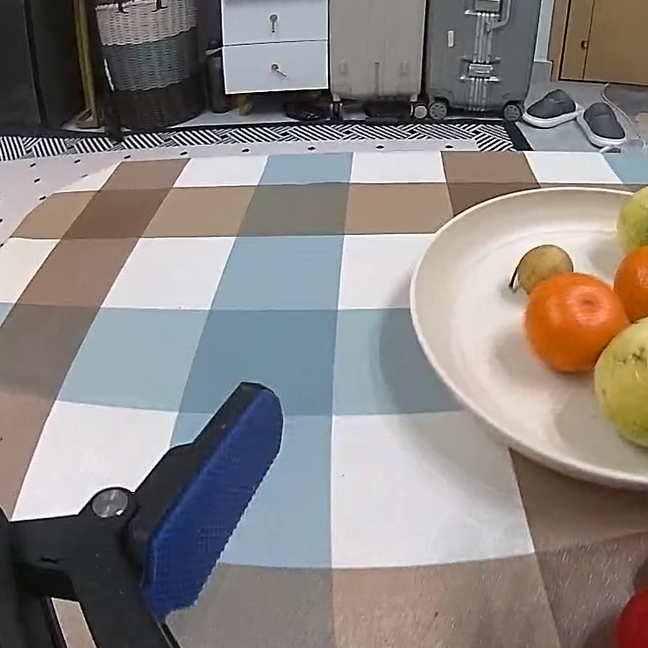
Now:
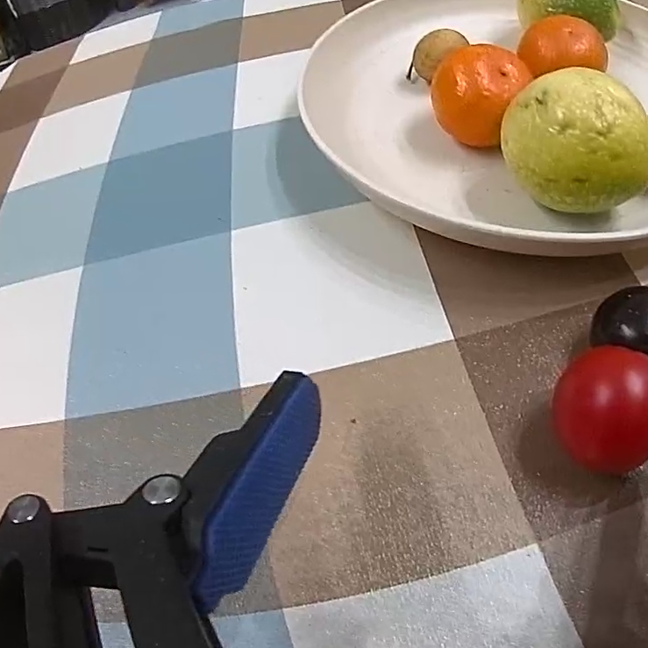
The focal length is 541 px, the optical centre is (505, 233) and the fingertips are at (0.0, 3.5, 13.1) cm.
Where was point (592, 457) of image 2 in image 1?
out of view
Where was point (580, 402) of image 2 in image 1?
[643, 625]
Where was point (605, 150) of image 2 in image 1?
out of view
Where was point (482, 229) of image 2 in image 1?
[572, 465]
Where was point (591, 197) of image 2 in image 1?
out of view
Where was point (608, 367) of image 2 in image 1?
out of view
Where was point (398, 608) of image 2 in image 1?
out of view
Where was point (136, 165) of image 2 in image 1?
[237, 321]
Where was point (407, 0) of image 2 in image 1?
[514, 204]
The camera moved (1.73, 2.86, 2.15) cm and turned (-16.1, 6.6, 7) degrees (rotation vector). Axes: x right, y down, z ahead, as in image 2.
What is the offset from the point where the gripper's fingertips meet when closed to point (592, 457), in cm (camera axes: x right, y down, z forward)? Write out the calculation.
Same point in image 1: out of view, so can't triangulate
Depth ≈ 13.1 cm
Right of the camera ≈ 2.3 cm
Down from the camera ≈ 5.9 cm
Offset = (right, down, depth) − fingertips = (2.3, 5.9, 13.1) − (0.0, 3.5, 13.1) = (2.3, 2.4, 0.0) cm
Would closing now pinch that exact spot? no
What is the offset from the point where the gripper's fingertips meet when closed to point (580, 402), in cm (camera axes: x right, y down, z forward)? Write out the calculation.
Same point in image 1: (643, 625)
Lens distortion: too large to triangulate
Depth ≈ 13.4 cm
Right of the camera ≈ 1.9 cm
Down from the camera ≈ 4.4 cm
Offset = (right, down, depth) − fingertips = (1.9, 4.4, 13.4) − (0.0, 3.5, 13.1) = (1.9, 0.9, 0.3) cm
Would closing now pinch that exact spot? yes
